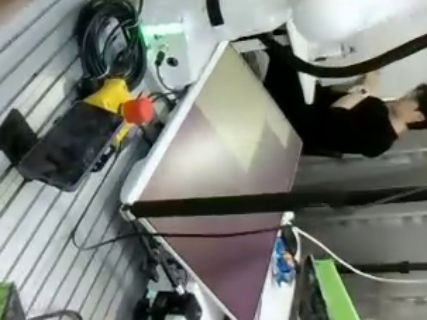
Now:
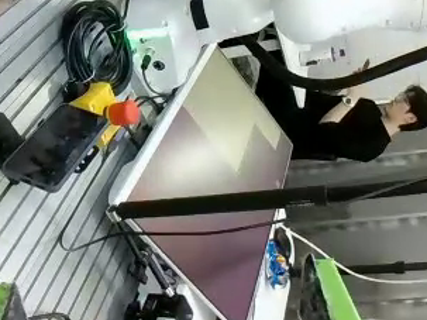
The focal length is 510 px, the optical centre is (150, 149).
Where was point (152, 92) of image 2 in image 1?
[165, 88]
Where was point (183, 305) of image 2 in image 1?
[193, 302]
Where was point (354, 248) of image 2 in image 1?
[358, 246]
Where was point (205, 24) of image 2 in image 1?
[220, 21]
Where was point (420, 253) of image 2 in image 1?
[425, 252]
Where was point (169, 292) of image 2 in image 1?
[179, 290]
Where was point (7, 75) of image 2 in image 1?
[22, 71]
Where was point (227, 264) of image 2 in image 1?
[236, 262]
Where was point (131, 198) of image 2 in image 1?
[144, 196]
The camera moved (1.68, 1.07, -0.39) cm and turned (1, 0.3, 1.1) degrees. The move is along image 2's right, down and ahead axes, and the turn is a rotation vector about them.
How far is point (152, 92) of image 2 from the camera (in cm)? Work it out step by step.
Match in image 1: (165, 88)
Lens distortion: small
With the camera's turn undone = (165, 88) rotated by (-1, -0.3, -1.1) degrees = (161, 97)
Disparity in x = 161 - 152 = 9 px, too small to triangulate
Depth by eye: about 97.0 cm
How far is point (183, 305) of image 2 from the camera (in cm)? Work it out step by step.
Match in image 1: (193, 302)
Lens distortion: too large to triangulate
Depth by eye: about 80.6 cm
